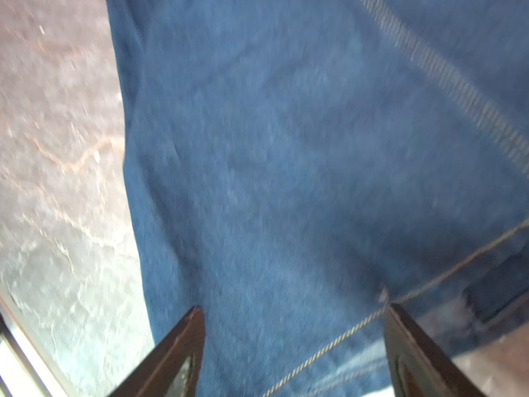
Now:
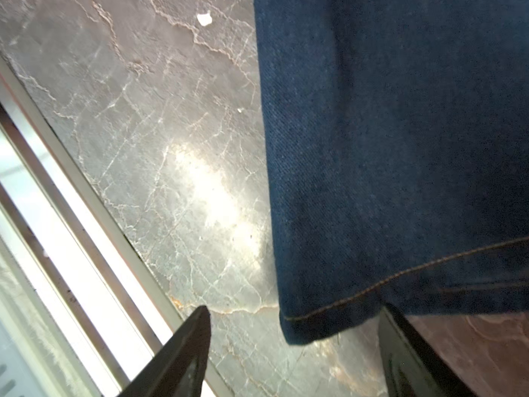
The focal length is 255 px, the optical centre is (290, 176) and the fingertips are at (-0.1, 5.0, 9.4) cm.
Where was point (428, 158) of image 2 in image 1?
[265, 296]
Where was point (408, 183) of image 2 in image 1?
[257, 320]
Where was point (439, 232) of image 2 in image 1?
[287, 350]
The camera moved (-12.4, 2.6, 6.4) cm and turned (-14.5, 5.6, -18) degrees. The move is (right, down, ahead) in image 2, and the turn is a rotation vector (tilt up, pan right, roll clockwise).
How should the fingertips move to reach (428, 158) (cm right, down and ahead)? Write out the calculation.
Match in image 1: (265, 296)
Lens distortion: small
Corrected for the turn = (265, 296) rotated by (14.5, -5.6, 18) degrees = (218, 210)
Shift in x = 218 - 428 = -210 px
Pixels from centre = 218 - 290 = -72 px
Depth = (focal length * move right - pixels from centre * move ahead) / shift = (255 * (-12.4) - (-72) * 6.4) / (-210) = (-3162 - (-460.8)) / (-210) = -2701.2 / (-210) = 12.9 cm
Right of the camera = (x - centre x) * depth / focal length = (428 - 290) * 12.9 / 255 = 7.0 cm
Down from the camera = (y - centre y) * depth / focal length = (158 - 176) * 12.9 / 255 = -0.9 cm
From the fingertips = (right, down, depth) - fingertips = (7.0, -0.9, 12.9) - (-0.1, 5.0, 9.4) = (7.1, -5.9, 3.5) cm
Is that point where the fingertips would close? no
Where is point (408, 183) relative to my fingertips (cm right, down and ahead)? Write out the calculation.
Match in image 1: (257, 320)
Lens distortion: small
Corrected for the turn = (257, 320) rotated by (14.5, -5.6, 18) degrees = (205, 228)
Shift in x = 205 - 408 = -203 px
Pixels from centre = 205 - 290 = -85 px
Depth = (focal length * move right - pixels from centre * move ahead) / shift = (255 * (-12.4) - (-85) * 6.4) / (-203) = (-3162 - (-544)) / (-203) = -2618 / (-203) = 12.9 cm
Right of the camera = (x - centre x) * depth / focal length = (408 - 290) * 12.9 / 255 = 6.0 cm
Down from the camera = (y - centre y) * depth / focal length = (183 - 176) * 12.9 / 255 = 0.4 cm
From the fingertips = (right, down, depth) - fingertips = (6.0, 0.4, 12.9) - (-0.1, 5.0, 9.4) = (6.1, -4.6, 3.5) cm
Is that point where the fingertips would close? no
